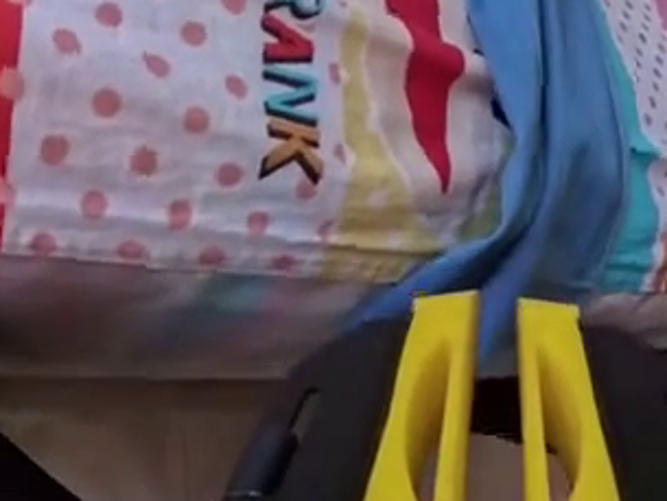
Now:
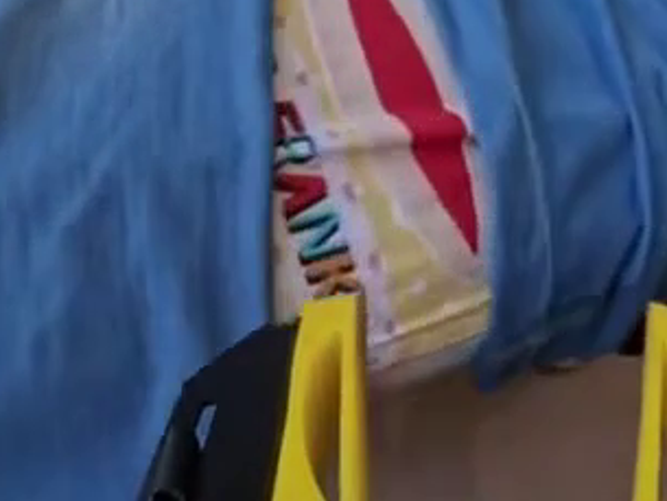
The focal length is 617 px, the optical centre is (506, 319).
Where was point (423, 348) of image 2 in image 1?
[349, 270]
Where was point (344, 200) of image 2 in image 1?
[327, 75]
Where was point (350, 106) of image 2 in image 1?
out of view
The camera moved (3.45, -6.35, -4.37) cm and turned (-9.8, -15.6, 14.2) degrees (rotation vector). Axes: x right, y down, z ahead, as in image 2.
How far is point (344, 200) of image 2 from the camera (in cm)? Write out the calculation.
Match in image 1: (327, 75)
Lens distortion: too large to triangulate
Depth by eye ≈ 25.5 cm
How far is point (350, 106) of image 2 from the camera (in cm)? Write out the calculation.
Match in image 1: out of view, so can't triangulate
Depth by eye ≈ 25.9 cm
